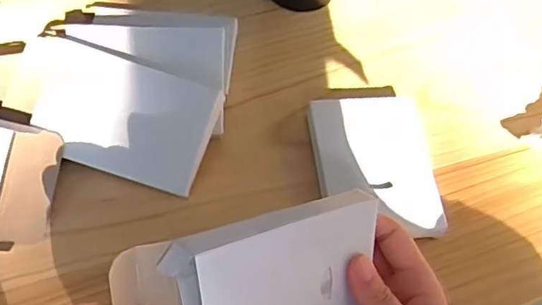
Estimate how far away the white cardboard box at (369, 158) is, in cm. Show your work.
Edge pixels: (411, 101), (411, 235)
Real span: about 10.5 cm
Span in the image = 235 - 101 = 134 px
Focal length: about 540 px
Depth = focal length * real span / span in the image = 540 * 10.5 / 134 = 42.3 cm
